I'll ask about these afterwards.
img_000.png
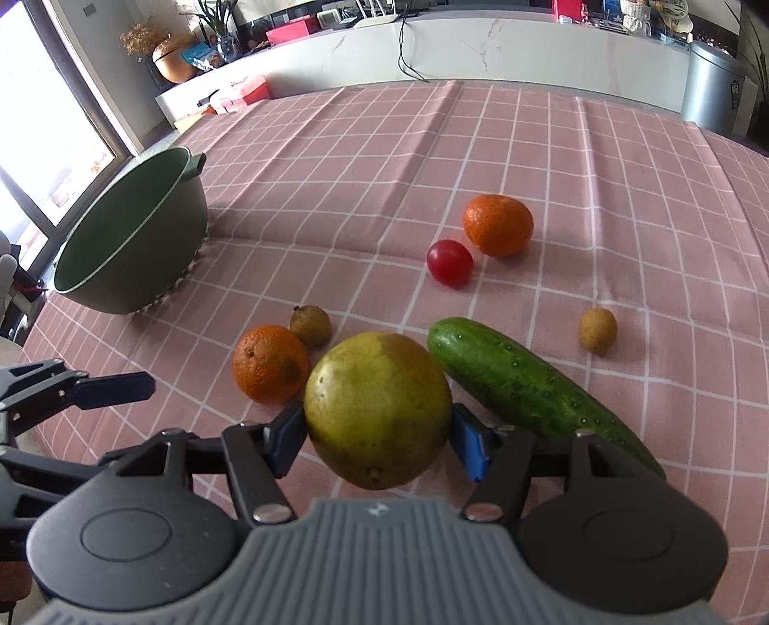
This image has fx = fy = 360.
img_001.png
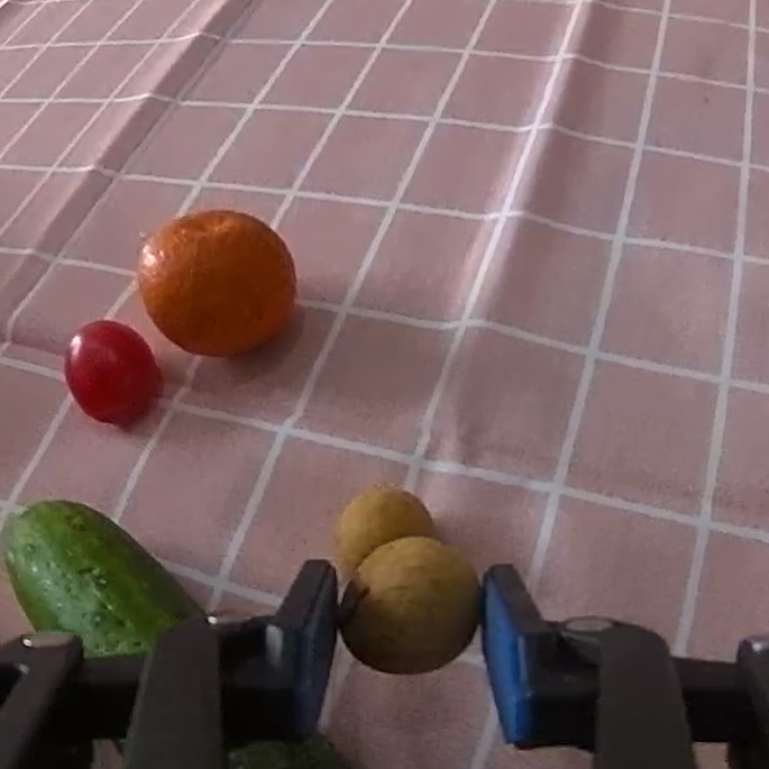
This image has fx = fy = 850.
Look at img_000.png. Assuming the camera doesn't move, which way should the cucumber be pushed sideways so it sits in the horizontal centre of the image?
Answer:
Left.
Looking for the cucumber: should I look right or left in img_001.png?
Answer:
Left.
